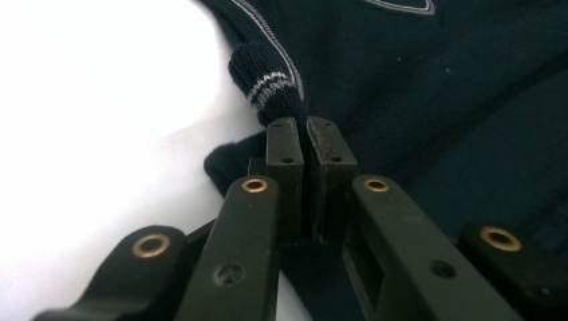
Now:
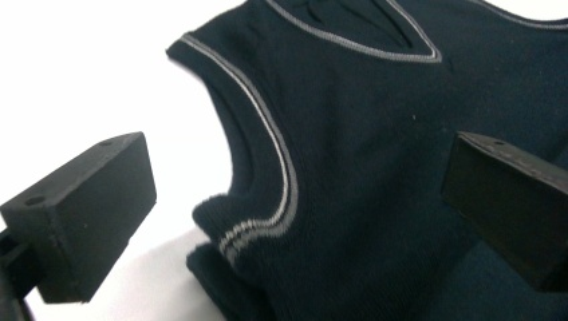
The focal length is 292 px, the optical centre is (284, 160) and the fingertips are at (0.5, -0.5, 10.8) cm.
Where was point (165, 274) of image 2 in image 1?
[186, 156]
